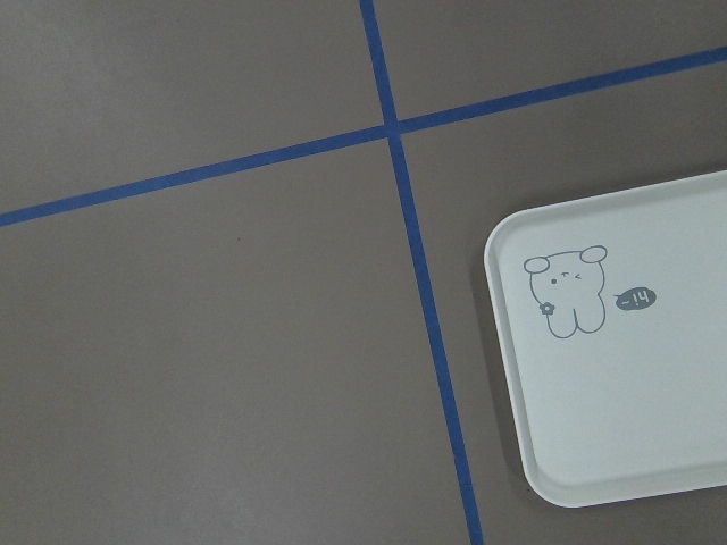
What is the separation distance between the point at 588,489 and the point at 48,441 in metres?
0.433

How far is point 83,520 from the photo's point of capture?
437 millimetres

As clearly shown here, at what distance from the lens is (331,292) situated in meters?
0.409

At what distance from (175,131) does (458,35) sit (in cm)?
22.8

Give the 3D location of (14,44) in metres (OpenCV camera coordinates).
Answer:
(-0.282, -0.186, 0.422)

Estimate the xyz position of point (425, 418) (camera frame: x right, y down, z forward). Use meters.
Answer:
(0.047, 0.110, 0.407)

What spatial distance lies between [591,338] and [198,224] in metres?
0.313

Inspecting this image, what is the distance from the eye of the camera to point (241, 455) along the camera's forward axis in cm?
42.2

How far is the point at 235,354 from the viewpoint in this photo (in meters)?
0.419

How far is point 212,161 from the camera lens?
16.24 inches

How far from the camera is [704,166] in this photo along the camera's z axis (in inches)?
15.01

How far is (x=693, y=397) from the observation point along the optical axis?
38.9 centimetres

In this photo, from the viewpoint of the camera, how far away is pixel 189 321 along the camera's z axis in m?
0.421

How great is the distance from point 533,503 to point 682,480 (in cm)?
10.9

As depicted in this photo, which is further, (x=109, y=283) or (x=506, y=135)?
(x=109, y=283)

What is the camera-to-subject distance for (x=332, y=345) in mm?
411

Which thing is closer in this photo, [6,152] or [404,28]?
[404,28]

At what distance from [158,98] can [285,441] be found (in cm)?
28.8

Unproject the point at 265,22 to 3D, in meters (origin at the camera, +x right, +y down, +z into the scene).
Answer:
(-0.076, -0.194, 0.404)

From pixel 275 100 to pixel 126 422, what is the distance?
28.5 centimetres
